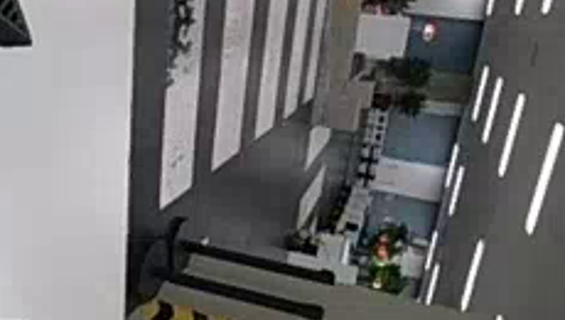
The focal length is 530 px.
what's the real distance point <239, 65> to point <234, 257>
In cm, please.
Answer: Roughly 126.7 cm.
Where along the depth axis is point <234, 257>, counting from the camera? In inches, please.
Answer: The depth is 114.0 in.
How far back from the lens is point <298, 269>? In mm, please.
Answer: The depth is 2831 mm.
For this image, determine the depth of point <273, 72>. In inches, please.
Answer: 172.8 in.
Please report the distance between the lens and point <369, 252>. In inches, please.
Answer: Close to 432.9 in.
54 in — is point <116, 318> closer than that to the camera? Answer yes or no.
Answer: yes
